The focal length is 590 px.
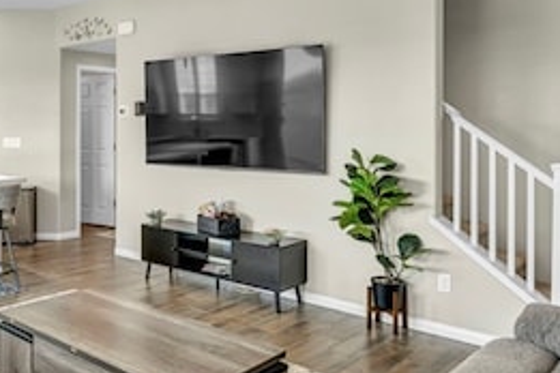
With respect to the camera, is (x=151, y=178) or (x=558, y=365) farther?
(x=151, y=178)

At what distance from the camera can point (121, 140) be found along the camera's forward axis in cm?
579

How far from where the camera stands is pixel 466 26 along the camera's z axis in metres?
5.04

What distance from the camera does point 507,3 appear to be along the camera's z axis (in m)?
4.90

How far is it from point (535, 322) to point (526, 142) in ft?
8.09

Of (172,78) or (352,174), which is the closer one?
(352,174)

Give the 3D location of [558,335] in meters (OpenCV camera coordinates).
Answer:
(1.00, 0.55, 2.68)

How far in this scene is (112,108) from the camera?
7762 mm

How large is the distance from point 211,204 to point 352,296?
4.32ft

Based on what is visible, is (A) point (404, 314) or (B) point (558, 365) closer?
(B) point (558, 365)

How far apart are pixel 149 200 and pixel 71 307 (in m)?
2.98

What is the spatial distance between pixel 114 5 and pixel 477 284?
4.04 m

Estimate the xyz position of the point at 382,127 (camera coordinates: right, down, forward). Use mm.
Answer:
(652, -427, 4382)

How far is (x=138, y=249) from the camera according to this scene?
18.8ft

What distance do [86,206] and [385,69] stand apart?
4905 millimetres

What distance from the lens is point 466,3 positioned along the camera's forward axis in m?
5.03

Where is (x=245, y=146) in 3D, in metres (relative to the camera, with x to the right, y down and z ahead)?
(-0.31, -0.33, 4.85)

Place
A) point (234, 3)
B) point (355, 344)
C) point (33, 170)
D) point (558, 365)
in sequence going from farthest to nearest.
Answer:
point (33, 170), point (234, 3), point (355, 344), point (558, 365)

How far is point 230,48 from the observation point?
195 inches

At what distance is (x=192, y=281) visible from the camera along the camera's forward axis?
201 inches

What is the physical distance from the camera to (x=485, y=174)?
498 centimetres

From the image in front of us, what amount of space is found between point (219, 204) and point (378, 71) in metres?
1.69

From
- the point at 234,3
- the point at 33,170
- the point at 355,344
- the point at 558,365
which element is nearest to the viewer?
the point at 558,365
